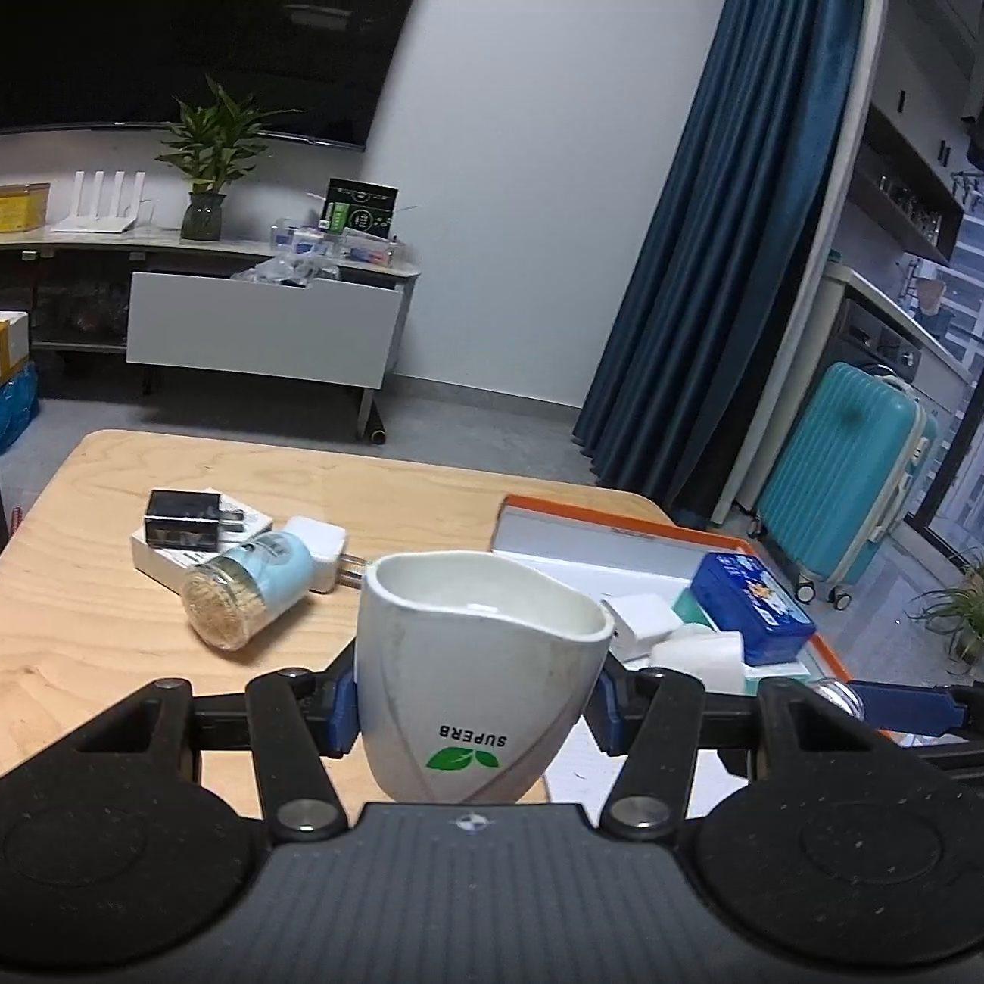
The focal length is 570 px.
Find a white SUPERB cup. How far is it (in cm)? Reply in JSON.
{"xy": [479, 682], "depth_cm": 10.3}
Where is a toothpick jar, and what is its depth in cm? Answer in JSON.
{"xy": [248, 591], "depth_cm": 25.7}
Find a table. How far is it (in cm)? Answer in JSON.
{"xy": [70, 644], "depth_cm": 23.1}
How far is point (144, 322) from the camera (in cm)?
95.1
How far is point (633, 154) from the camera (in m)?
1.354
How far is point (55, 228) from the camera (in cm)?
97.1
